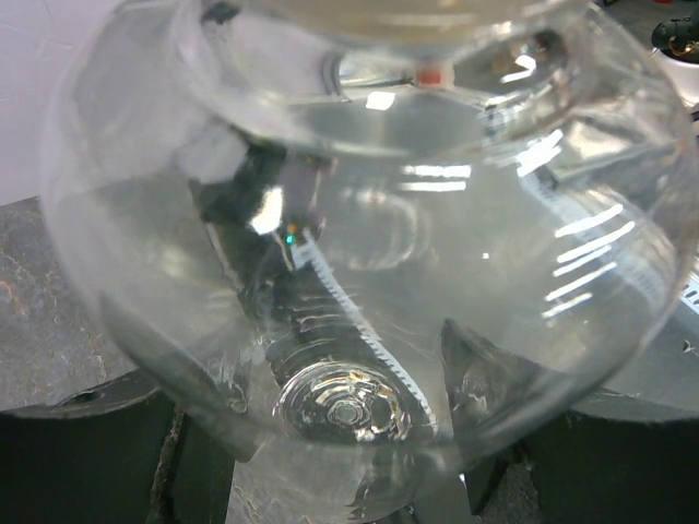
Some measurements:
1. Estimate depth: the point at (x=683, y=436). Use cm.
Roughly 4.3 cm.
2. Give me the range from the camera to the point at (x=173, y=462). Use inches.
Roughly 3.0 in.
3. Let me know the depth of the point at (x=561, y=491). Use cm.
Roughly 6.5 cm.
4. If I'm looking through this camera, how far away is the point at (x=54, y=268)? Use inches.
Roughly 23.1 in.
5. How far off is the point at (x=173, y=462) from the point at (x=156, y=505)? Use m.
Roughly 0.007 m.
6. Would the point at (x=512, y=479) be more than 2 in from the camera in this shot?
Yes.
